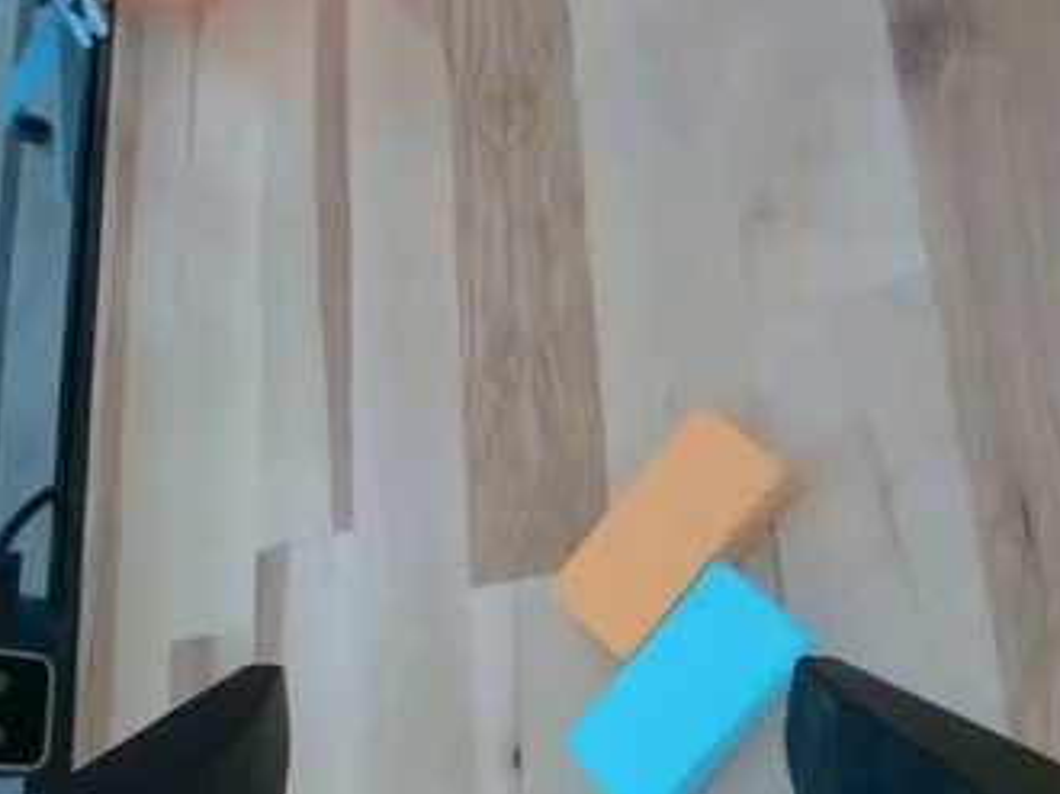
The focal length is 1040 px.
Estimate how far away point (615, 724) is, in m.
0.252
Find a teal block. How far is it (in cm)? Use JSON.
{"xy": [679, 695], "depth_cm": 24.4}
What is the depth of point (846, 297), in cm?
25.5
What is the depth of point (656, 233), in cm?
29.0
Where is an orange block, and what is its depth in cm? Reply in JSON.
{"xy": [669, 525], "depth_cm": 25.4}
